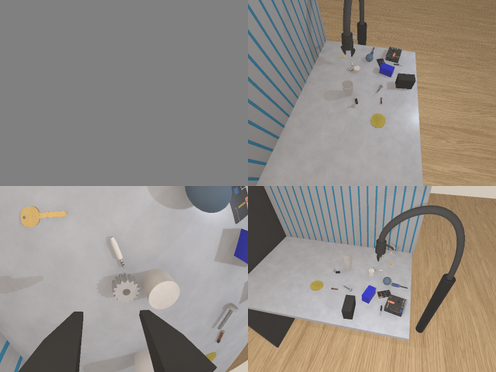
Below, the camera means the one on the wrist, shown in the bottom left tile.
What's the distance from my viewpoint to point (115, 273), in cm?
19.9 cm, roughly.
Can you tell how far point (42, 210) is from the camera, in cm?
It's 14.4 cm away.
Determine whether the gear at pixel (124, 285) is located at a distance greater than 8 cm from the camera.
yes
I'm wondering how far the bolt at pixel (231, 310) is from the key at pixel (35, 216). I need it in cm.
Around 38.4 cm.
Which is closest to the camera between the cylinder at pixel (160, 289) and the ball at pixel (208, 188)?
The ball, it seems.
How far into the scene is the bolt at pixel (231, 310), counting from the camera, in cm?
It's about 26.8 cm away.
